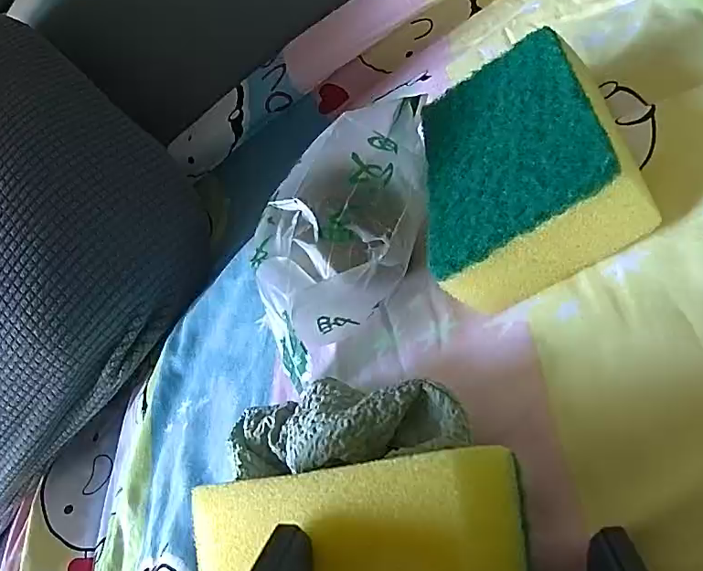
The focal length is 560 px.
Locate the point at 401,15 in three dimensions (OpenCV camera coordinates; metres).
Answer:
(0.027, -0.200, 0.379)

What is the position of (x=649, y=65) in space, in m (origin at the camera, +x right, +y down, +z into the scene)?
(0.106, -0.090, 0.181)

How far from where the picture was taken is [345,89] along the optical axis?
432 millimetres

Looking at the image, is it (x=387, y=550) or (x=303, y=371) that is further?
(x=303, y=371)

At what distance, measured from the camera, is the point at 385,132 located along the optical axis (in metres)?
0.197

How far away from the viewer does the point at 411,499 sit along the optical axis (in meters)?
0.102

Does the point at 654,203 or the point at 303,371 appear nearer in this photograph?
the point at 654,203

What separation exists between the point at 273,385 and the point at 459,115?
0.446 feet

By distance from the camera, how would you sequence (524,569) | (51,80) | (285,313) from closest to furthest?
(524,569) < (285,313) < (51,80)

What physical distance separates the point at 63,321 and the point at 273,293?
222mm

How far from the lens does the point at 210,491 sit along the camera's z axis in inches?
5.61

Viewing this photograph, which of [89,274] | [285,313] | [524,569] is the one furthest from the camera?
[89,274]

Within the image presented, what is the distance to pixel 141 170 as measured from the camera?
0.378m

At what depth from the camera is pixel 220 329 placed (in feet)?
1.054

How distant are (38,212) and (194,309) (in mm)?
129

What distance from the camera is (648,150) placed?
0.156m

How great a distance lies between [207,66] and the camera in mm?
448

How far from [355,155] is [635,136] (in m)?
0.093

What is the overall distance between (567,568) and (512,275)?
0.266 ft

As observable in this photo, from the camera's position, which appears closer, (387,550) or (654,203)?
(387,550)

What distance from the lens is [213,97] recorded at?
465mm

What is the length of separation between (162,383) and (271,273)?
0.622 ft

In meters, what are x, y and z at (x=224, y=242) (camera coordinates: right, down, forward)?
(-0.093, -0.033, 0.404)
